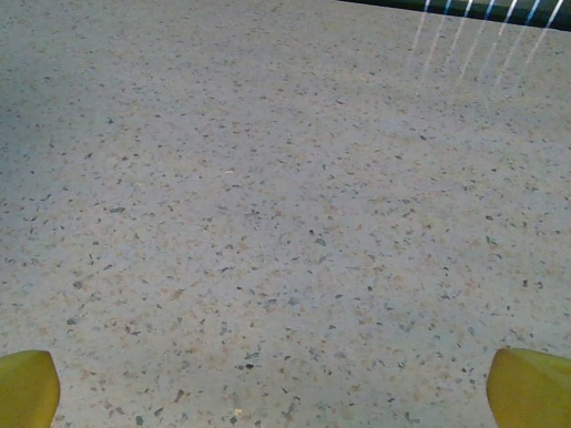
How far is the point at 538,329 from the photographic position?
0.187 metres

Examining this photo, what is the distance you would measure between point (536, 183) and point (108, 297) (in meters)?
0.233

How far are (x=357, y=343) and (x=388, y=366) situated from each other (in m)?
0.014

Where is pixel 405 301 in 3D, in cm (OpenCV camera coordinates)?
(5.2, 3.8, 19.1)

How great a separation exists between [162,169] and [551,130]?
245 mm

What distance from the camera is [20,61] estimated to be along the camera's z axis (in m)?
0.296

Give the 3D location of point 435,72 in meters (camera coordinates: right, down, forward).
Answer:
(0.110, -0.104, 0.322)

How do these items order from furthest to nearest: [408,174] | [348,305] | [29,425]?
1. [408,174]
2. [348,305]
3. [29,425]

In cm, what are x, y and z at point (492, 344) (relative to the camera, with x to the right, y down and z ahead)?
(8.5, 5.3, 18.1)

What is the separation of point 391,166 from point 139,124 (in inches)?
5.96

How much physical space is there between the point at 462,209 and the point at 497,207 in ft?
0.063

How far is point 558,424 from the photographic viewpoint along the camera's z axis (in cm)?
7.5

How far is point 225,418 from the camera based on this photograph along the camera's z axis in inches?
6.03

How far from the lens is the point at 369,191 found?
23.5 centimetres

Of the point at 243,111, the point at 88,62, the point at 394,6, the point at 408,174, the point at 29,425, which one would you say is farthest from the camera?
the point at 394,6

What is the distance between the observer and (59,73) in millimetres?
289

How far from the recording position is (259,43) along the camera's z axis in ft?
1.096

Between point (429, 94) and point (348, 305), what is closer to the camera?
point (348, 305)

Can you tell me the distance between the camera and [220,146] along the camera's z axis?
25.0 centimetres

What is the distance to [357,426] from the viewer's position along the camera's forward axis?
15.5 centimetres

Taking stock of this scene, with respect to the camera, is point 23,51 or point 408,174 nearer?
point 408,174

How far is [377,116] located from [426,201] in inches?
2.92

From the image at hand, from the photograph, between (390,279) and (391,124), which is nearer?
(390,279)
